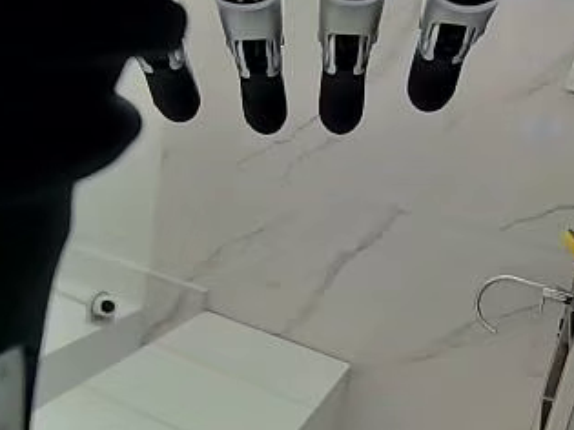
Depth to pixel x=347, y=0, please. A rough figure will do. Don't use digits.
thirteen centimetres

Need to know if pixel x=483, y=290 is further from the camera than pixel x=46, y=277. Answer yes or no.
yes

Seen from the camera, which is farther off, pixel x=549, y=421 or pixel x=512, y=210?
pixel x=512, y=210

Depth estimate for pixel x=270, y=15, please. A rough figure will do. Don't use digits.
fourteen centimetres

